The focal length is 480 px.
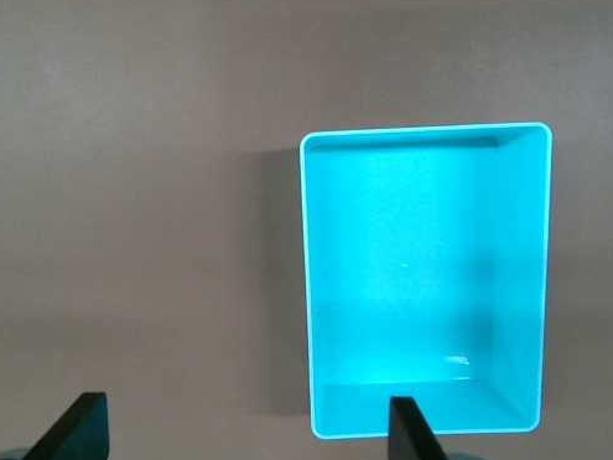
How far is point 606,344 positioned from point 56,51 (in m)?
0.751

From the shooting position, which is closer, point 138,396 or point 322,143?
point 322,143

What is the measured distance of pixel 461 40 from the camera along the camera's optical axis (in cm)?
54.8

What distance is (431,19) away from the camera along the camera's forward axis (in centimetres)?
54.4

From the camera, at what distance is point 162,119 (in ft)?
1.813

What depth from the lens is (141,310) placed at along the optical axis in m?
0.587

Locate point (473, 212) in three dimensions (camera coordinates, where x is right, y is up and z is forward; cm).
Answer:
(19.8, 2.1, 57.8)

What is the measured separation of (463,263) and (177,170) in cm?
36.1

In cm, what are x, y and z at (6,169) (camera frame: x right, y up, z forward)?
(-36.0, 7.3, 55.6)

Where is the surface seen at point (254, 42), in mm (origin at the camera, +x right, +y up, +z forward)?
(-59, 213, 542)

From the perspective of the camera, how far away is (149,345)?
0.594 meters

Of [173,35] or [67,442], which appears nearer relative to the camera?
[67,442]

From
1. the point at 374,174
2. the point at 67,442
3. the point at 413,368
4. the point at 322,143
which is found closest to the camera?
the point at 67,442

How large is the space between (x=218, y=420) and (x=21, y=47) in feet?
1.678

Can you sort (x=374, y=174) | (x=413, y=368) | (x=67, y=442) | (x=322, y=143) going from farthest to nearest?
1. (x=413, y=368)
2. (x=374, y=174)
3. (x=322, y=143)
4. (x=67, y=442)

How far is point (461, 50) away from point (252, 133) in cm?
25.6

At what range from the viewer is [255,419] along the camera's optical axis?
0.613 metres

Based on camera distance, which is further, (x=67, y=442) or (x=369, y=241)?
(x=369, y=241)

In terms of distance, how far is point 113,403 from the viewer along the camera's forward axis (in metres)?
0.605

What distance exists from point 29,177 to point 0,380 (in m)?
0.267

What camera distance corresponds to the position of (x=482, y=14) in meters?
0.545

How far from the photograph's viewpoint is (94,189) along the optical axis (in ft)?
1.846

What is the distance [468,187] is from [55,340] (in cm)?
54.4
